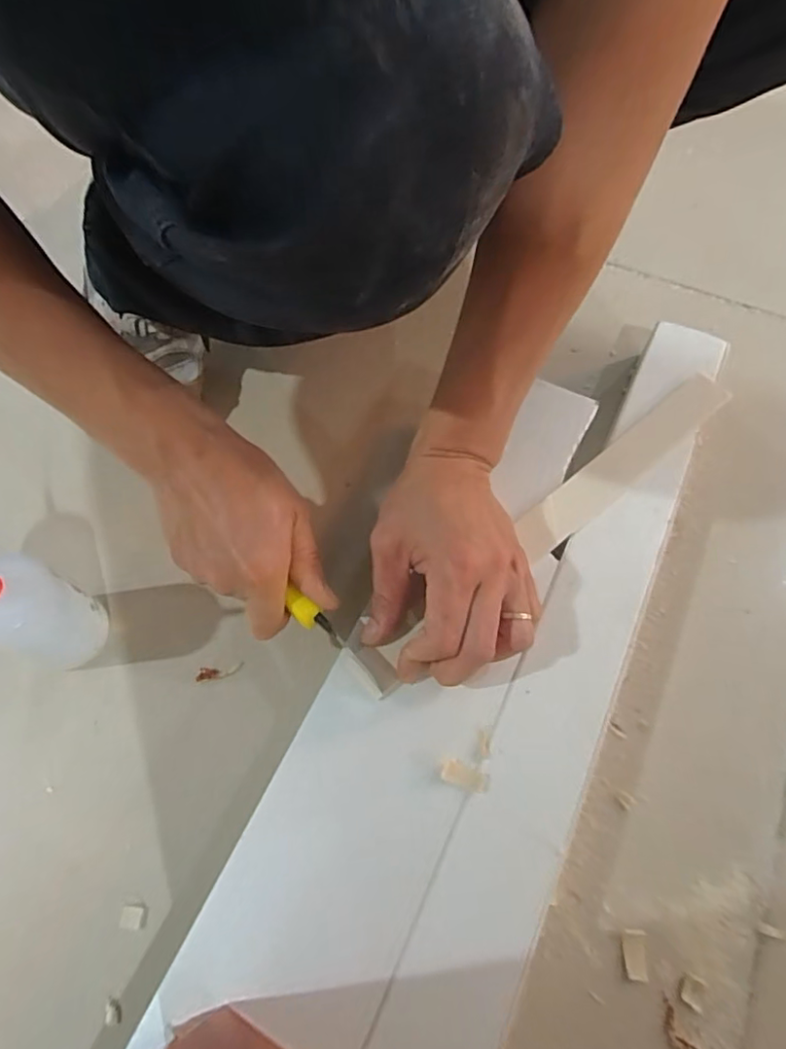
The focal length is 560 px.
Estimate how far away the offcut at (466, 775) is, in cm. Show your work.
Edges: (440, 767), (486, 783)
True size ≈ 2.7 cm
Apparent size = sqrt((486 - 440)^2 + (783 - 767)^2) = 49 px
Distance = focal length * true size / apparent size = 560 * 2.7 / 49 = 30.9 cm
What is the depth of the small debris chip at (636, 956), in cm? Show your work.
Edges: (632, 929), (635, 982)
True size ≈ 2.9 cm
Apparent size = sqrt((635 - 632)^2 + (982 - 929)^2) = 53 px
Distance = focal length * true size / apparent size = 560 * 2.9 / 53 = 30.6 cm
